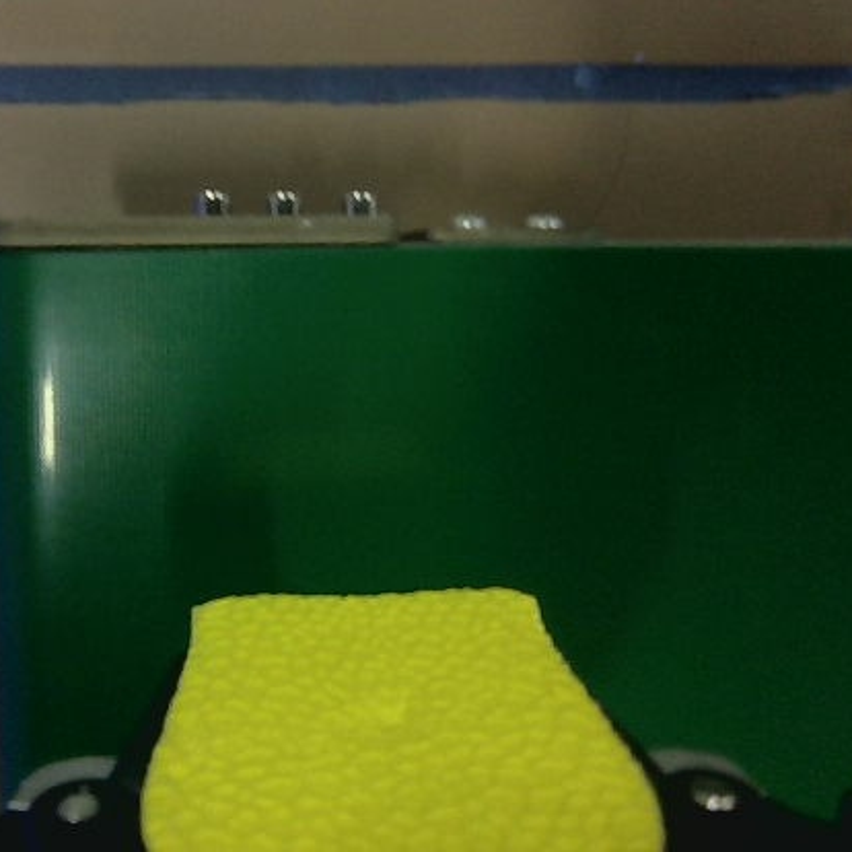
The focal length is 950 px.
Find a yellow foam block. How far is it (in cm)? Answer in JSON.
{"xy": [379, 723], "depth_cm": 12.1}
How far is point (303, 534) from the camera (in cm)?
18.4
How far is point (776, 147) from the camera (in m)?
0.243
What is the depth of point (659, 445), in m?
0.183
